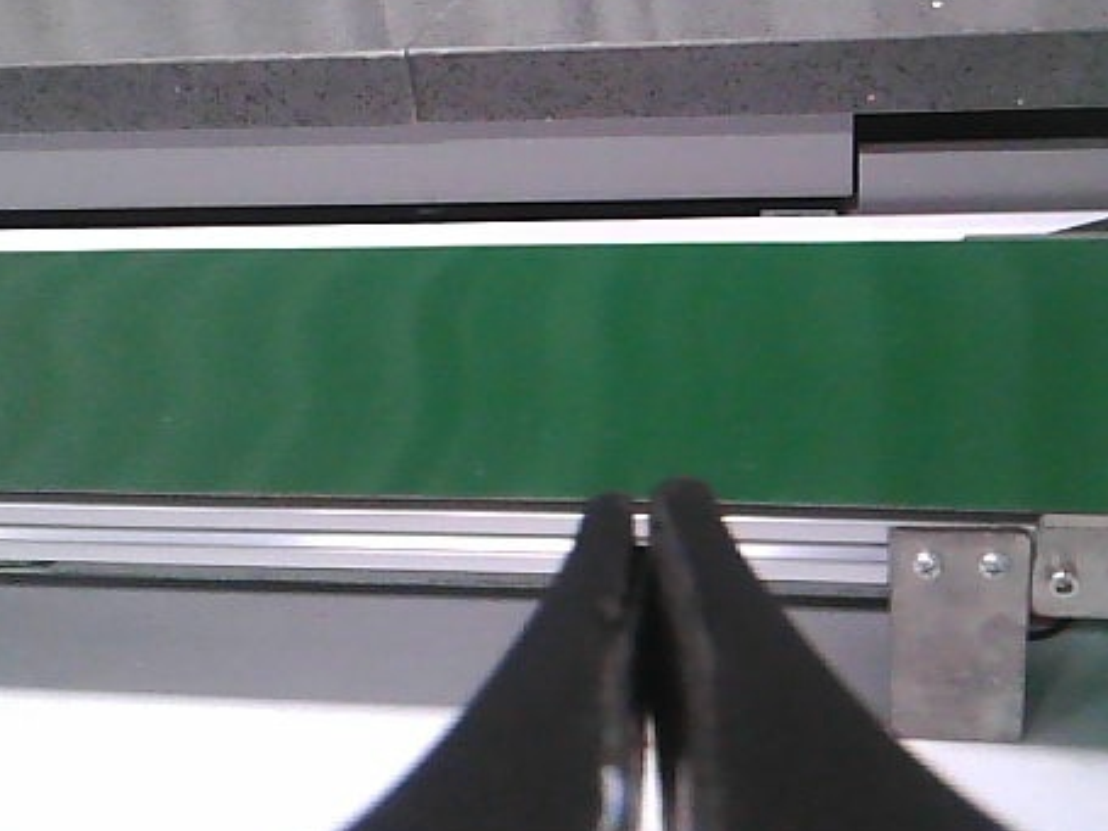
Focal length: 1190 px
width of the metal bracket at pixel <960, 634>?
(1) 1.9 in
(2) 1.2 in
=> (2)
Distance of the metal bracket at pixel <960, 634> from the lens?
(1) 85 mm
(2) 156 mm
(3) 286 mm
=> (3)
